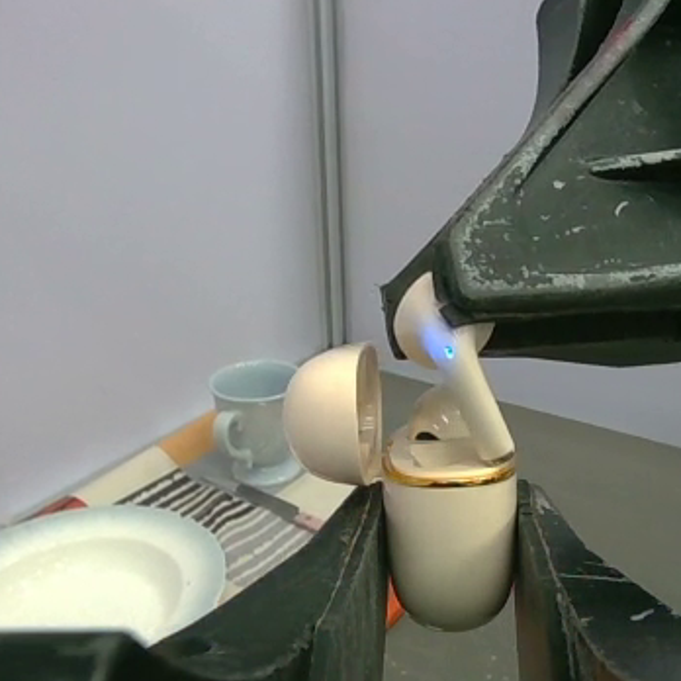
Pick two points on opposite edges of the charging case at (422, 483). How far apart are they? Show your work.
Real size ≈ 5.0 cm
Endpoints: (328, 351), (506, 599)
Apparent size = sqrt((506 - 328)^2 + (599 - 351)^2) = 305 px
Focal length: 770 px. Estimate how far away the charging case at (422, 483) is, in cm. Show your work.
Depth = focal length * real size / apparent size = 770 * 5.0 / 305 = 12.6 cm
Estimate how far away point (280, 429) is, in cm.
68.6
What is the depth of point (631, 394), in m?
0.871
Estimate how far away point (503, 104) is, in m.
0.817
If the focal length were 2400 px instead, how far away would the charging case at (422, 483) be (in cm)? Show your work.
Depth = focal length * real size / apparent size = 2400 * 5.0 / 305 = 39.3 cm
